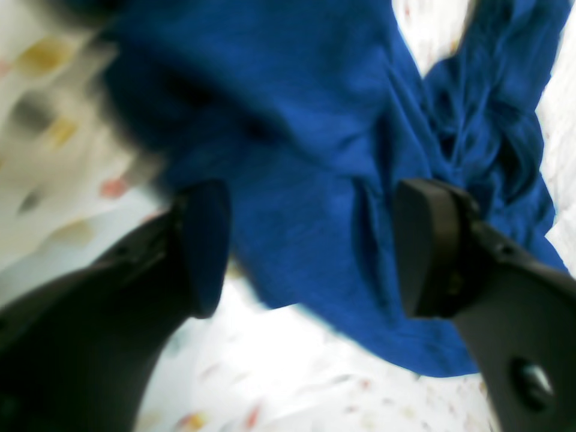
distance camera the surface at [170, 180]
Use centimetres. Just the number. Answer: 15.5
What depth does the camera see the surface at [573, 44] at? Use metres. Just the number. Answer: 0.364
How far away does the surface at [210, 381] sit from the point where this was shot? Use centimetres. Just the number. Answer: 16.7
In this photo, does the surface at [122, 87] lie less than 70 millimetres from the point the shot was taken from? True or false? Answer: false
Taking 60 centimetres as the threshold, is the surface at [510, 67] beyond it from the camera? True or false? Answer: false
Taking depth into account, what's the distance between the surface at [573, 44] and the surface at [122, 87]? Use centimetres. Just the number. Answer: 49.7
